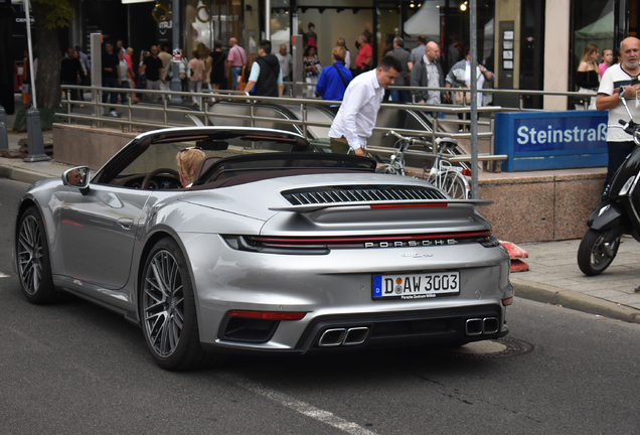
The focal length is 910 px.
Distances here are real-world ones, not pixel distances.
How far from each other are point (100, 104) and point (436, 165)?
8.72 meters

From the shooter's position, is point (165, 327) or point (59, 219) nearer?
point (165, 327)

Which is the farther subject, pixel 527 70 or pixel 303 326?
pixel 527 70

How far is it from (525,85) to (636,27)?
286cm

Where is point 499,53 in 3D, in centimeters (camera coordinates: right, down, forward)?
(447, -407, 2275)

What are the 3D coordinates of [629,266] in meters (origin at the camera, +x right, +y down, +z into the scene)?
(2.83, 0.45, 8.36)

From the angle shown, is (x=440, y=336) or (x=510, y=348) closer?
(x=440, y=336)

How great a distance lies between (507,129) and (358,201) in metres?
5.67

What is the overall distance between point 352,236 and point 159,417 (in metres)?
1.27

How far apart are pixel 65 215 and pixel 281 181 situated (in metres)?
2.04

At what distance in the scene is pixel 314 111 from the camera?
1237 cm

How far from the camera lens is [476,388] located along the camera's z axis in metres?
4.84

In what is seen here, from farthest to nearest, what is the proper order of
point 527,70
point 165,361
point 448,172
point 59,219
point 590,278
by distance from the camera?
point 527,70, point 448,172, point 590,278, point 59,219, point 165,361

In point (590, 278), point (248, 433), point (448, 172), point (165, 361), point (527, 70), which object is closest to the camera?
point (248, 433)

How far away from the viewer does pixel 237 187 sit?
498 cm

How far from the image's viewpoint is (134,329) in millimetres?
6090

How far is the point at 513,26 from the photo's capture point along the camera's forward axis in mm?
22484

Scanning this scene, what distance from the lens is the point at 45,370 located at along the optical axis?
5117 mm

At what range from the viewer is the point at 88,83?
103ft

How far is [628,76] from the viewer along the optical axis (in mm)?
9109

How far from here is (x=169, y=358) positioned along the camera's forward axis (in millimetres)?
4973

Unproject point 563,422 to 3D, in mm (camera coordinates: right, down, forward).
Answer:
(1139, 960, 4285)

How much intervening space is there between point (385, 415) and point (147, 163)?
10.7 m
